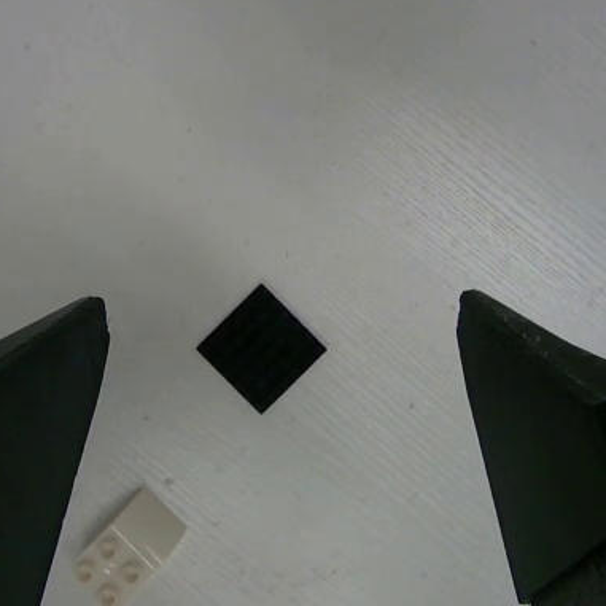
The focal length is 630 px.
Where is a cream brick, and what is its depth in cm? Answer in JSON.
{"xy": [129, 549], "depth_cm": 30.3}
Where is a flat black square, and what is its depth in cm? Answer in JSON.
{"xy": [261, 345], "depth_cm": 32.0}
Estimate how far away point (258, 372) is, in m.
0.320
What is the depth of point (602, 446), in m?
0.077
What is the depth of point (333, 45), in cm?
32.3
